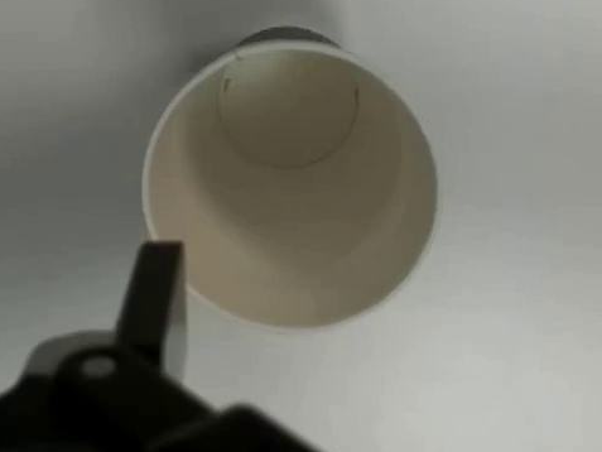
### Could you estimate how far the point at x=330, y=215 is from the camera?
Maybe 35.2 centimeters.

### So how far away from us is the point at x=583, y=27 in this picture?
The point at x=583, y=27 sits about 38.3 centimeters away.

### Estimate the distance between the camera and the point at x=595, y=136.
Roughly 40.0 centimeters from the viewpoint.

